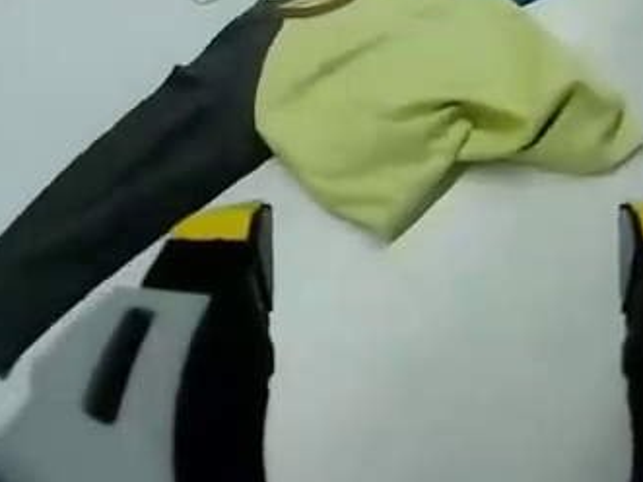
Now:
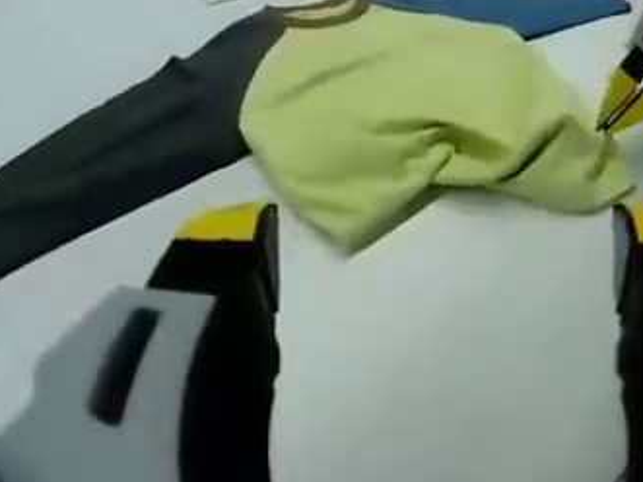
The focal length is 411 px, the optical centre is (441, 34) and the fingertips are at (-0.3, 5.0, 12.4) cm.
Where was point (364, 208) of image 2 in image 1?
[394, 196]
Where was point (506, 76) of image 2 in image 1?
[509, 46]
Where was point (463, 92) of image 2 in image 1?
[470, 66]
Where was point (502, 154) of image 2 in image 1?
[518, 125]
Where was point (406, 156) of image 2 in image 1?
[428, 138]
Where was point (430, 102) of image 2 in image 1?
[440, 80]
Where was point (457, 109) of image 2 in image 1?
[468, 85]
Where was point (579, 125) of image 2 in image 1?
[589, 89]
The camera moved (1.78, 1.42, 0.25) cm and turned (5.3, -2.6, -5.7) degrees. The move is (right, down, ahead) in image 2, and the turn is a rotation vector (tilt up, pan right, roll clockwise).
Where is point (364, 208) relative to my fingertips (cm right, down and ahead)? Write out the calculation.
Same point in image 1: (394, 196)
Lens distortion: too large to triangulate
Depth: about 22.7 cm
Right of the camera: about -4.6 cm
Down from the camera: about 10.4 cm
From the fingertips = (right, down, depth) - fingertips = (-4.6, 10.4, 22.7) - (-0.3, 5.0, 12.4) = (-4.3, 5.4, 10.3) cm
Between the fingers? no
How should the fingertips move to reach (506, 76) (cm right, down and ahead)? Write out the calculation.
Same point in image 1: (509, 46)
Lens distortion: small
With the camera's turn undone = (509, 46) rotated by (-5.3, 2.6, 5.7) degrees = (525, 92)
Parallax in x = 525 - 506 = 19 px
Pixels from centre = 525 - 441 = 84 px
Depth = (focal length * move right - pixels from centre * move ahead) / parallax = (411 * 1.78 - 84 * 0.25) / 19 = (731.58 - 21) / 19 = 710.58 / 19 = 37.4 cm
Right of the camera = (x - centre x) * depth / focal length = (506 - 441) * 37.4 / 411 = 5.9 cm
Down from the camera = (y - centre y) * depth / focal length = (76 - 34) * 37.4 / 411 = 3.8 cm
From the fingertips = (right, down, depth) - fingertips = (5.9, 3.8, 37.4) - (-0.3, 5.0, 12.4) = (6.2, -1.2, 25.0) cm
Between the fingers? no
